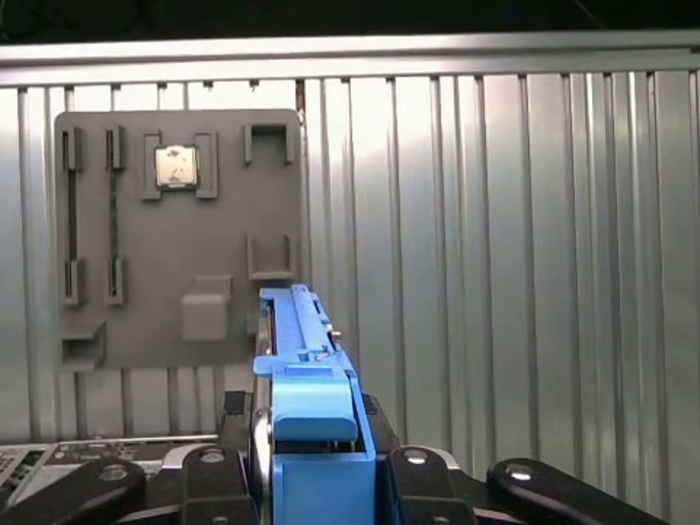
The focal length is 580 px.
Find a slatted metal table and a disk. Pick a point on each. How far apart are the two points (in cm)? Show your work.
Slatted metal table: pixel (505, 268), depth ≈ 50.4 cm
Disk: pixel (299, 374), depth ≈ 12.7 cm
Gap in the image plane ≈ 20.1 cm
Depth gap = 50.4 − 12.7 = 37.7 cm
Straight-line distance = √(gap in the image plane² + depth gap²) = √(20.1² + 37.7²) = 42.7 cm
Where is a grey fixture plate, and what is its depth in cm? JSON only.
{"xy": [179, 240], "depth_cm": 48.5}
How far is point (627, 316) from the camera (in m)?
0.508
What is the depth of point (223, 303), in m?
0.352
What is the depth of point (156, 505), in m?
0.097
